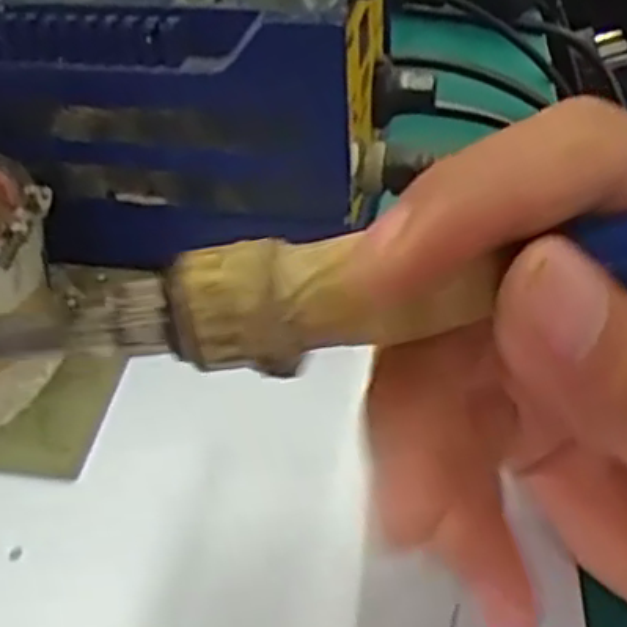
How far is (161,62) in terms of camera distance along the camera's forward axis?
0.258m

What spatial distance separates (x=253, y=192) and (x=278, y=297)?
13.3cm

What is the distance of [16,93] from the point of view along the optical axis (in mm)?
270

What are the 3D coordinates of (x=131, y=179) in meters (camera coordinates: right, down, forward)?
(-0.055, -0.041, 0.281)

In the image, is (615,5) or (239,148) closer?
(239,148)

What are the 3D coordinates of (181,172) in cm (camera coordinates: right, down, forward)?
(-3.9, -4.2, 27.7)

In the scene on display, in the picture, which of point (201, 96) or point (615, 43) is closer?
point (201, 96)

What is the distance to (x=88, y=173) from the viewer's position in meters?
0.283

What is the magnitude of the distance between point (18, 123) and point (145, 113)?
0.133 ft

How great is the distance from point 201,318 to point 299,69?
0.125 m

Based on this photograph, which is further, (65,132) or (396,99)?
(396,99)

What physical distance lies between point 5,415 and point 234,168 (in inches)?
3.74

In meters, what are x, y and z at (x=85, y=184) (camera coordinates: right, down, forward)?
(-0.070, -0.040, 0.285)

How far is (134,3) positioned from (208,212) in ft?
0.208

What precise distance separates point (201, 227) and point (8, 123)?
2.55 inches

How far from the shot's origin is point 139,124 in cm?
26.9

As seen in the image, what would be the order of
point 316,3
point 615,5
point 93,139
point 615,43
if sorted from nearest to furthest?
point 316,3 → point 93,139 → point 615,43 → point 615,5

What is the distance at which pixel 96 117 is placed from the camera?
0.887 ft

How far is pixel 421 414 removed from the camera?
152mm

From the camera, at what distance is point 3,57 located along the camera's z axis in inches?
10.48

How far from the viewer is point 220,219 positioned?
0.282m

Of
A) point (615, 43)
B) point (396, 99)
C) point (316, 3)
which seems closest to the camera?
point (316, 3)

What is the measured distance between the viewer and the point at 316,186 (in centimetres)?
27.2
